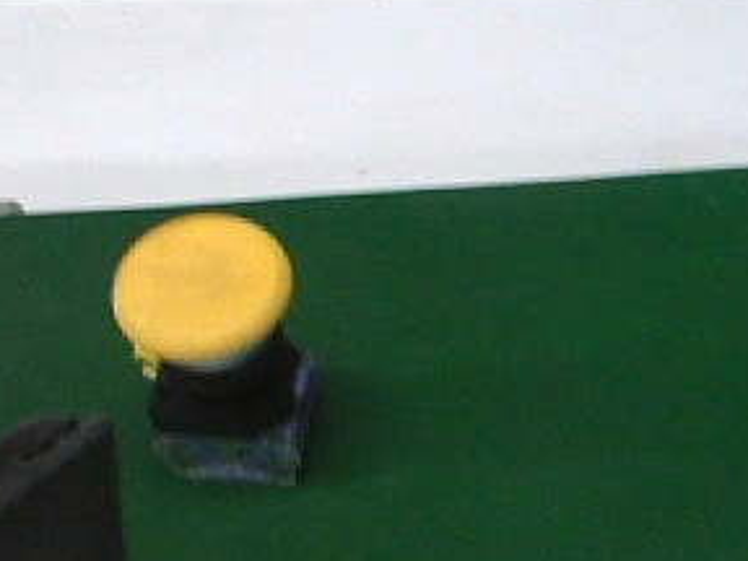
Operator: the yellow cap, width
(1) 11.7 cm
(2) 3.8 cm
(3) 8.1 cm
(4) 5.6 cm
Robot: 2
